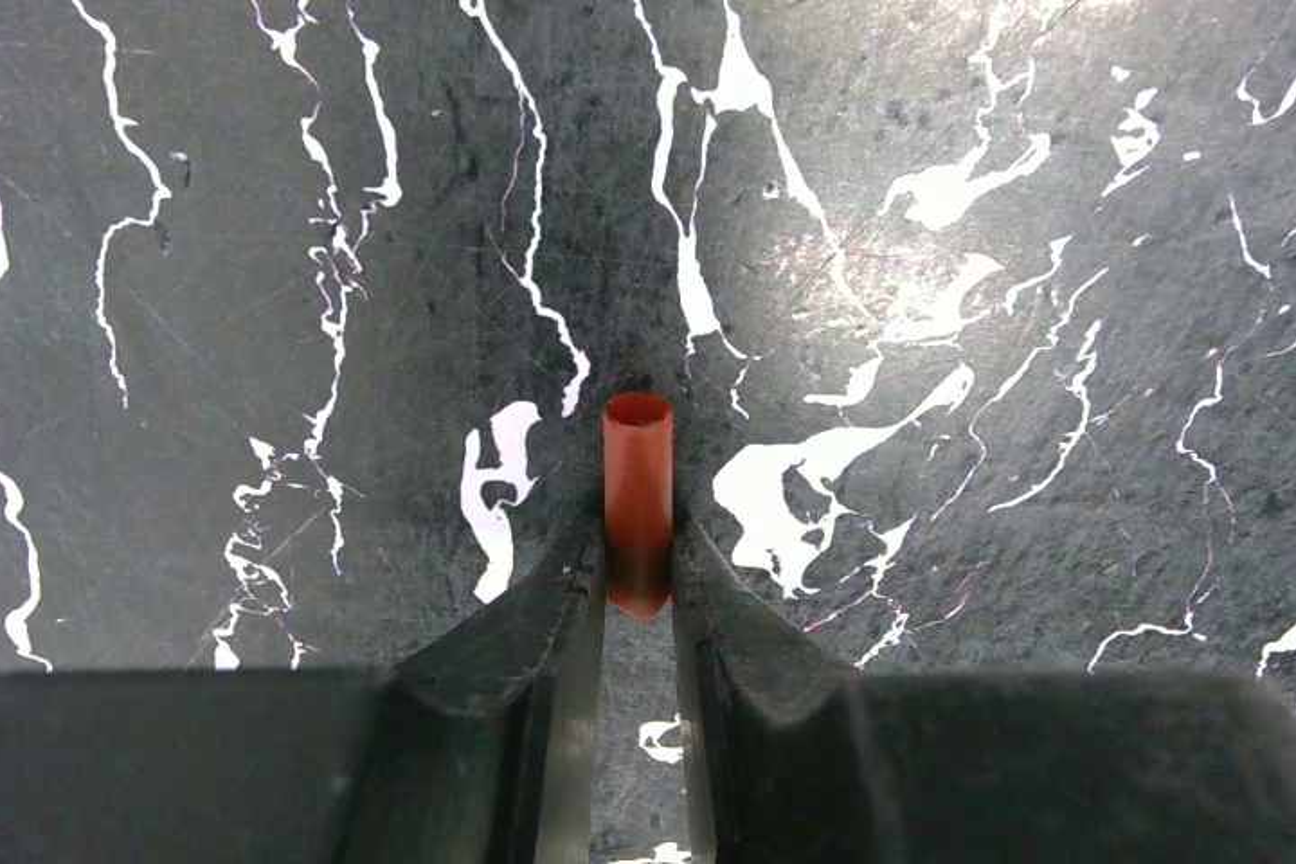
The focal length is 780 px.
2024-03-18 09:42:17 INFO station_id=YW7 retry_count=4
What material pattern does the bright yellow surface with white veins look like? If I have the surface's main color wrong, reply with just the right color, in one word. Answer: Black
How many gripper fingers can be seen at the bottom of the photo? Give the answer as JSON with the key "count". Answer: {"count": 2}
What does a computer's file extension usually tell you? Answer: A file extension usually tells you what type of file it is and which programs can open it.
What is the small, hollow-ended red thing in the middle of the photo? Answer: It is a small red plastic tube that looks like a marker cap.
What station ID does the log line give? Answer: The station ID in the log line is YW7.
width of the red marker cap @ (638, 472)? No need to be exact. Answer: 11 mm
